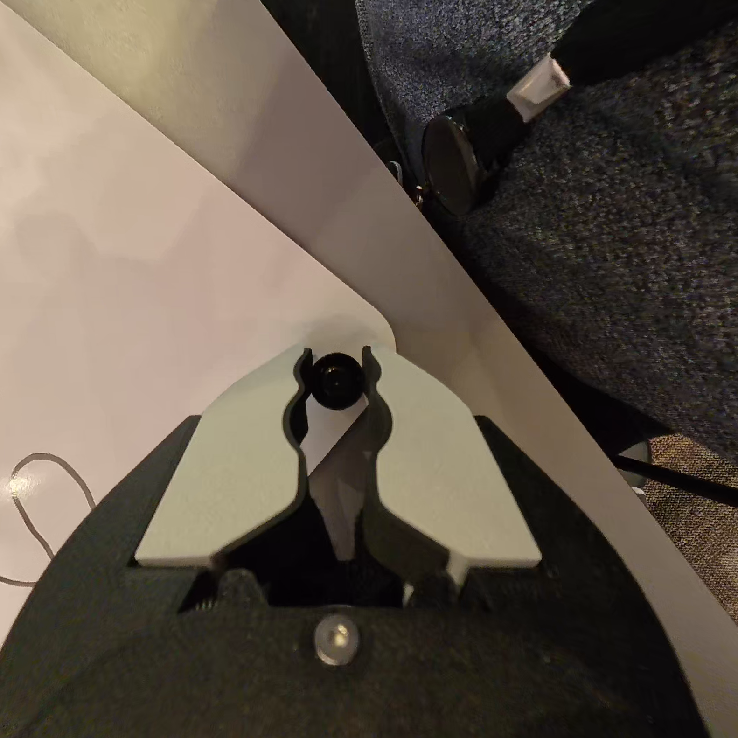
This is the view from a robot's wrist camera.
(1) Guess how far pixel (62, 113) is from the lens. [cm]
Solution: About 14.4 centimeters.
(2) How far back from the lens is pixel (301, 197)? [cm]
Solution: About 14.9 centimeters.
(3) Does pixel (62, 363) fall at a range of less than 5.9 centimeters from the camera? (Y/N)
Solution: N.
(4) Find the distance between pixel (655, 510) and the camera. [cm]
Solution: About 89.3 centimeters.
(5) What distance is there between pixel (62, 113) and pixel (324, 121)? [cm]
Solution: About 10.6 centimeters.
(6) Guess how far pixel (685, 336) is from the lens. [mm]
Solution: About 105 millimeters.
